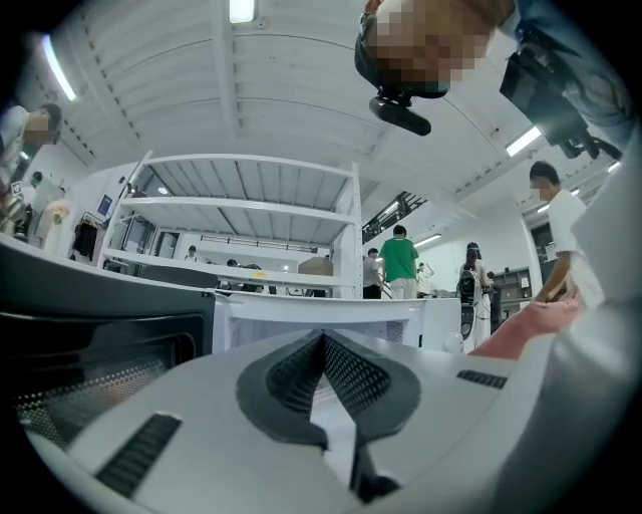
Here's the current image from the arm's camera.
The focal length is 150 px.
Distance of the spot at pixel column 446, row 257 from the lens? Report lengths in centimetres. 334.8 centimetres
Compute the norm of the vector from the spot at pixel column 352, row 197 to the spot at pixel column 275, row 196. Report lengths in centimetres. 77.6 centimetres
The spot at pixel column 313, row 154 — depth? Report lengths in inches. 69.1 inches
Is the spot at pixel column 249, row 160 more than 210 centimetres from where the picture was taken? no
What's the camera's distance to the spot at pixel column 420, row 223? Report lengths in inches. 136.7 inches
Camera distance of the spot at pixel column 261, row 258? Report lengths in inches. 247.7 inches
